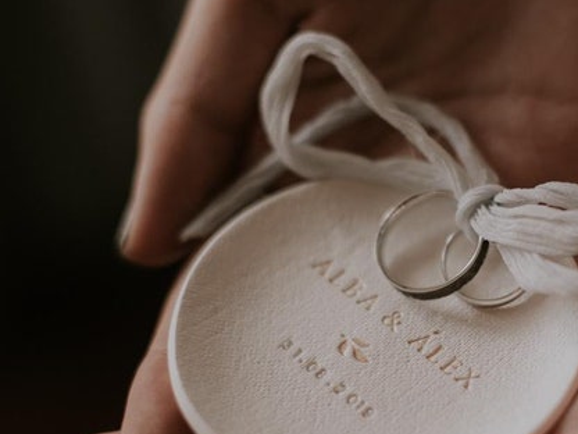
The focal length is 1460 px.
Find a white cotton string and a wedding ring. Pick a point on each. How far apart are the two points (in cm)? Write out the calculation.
White cotton string: at (468, 178), depth ≈ 28.5 cm
Wedding ring: at (449, 281), depth ≈ 27.2 cm
Gap in the image plane ≈ 2.1 cm
Depth gap = 28.5 − 27.2 = 1.3 cm
Total distance = √(gap in the image plane² + depth gap²) = √(2.1² + 1.3²) = 2.5 cm
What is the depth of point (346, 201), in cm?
29.3
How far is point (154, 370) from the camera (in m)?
0.270
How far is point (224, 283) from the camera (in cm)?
27.8
